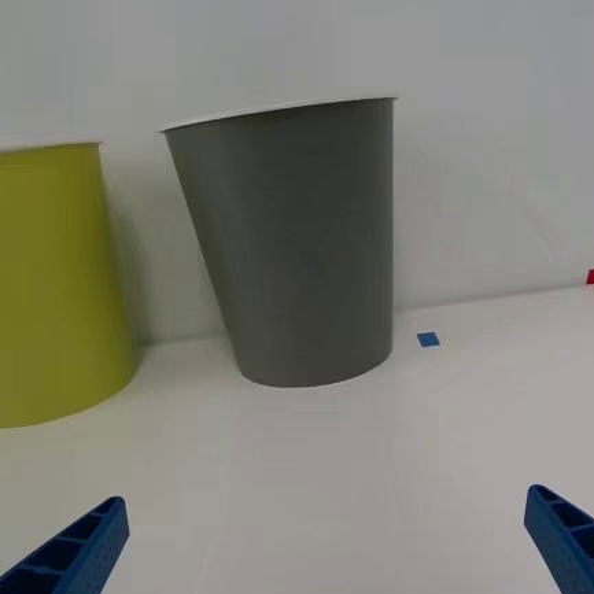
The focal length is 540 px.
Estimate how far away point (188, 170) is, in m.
0.424
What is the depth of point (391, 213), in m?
0.478
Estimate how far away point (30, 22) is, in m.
0.513
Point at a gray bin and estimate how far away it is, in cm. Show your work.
Position in the image: (297, 247)
Edge pixels: (276, 108), (306, 386)
Apparent span = √((306 - 276)² + (386 - 108)²) = 280 px
True span ≈ 22.7 cm
Distance from the camera = focal length × true span / apparent span = 540 × 22.7 / 280 = 43.8 cm
